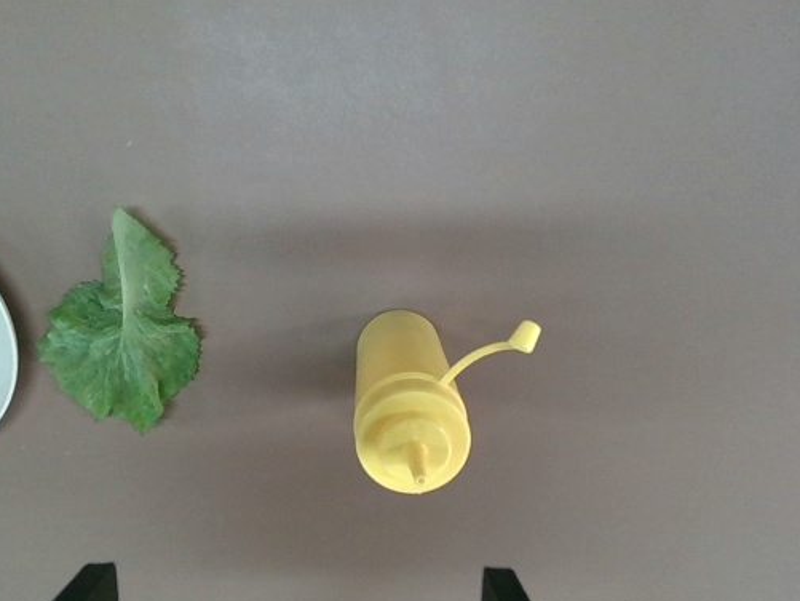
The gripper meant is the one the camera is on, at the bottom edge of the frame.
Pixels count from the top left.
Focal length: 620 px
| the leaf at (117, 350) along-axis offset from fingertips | 31.7 cm. |
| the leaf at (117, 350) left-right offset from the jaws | Left: 16.3 cm. |
